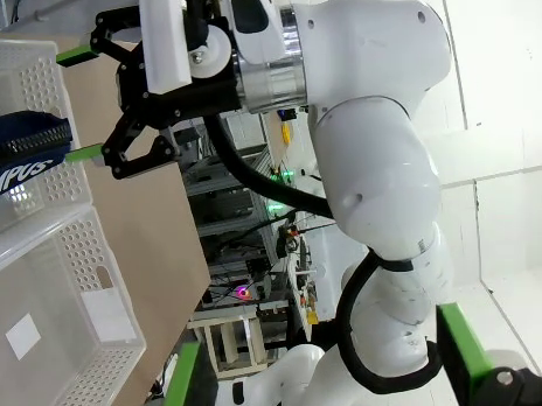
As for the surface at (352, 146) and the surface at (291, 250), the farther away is the surface at (291, 250).
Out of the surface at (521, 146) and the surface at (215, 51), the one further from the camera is the surface at (521, 146).
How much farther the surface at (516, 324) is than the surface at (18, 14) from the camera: 1.7 m.
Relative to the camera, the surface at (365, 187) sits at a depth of 0.3 m.
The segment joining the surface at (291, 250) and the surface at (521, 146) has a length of 2.4 m.
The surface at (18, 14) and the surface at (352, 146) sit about 1.5 m from each other.
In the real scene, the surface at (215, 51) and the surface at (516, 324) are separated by 3.6 m, point to point.
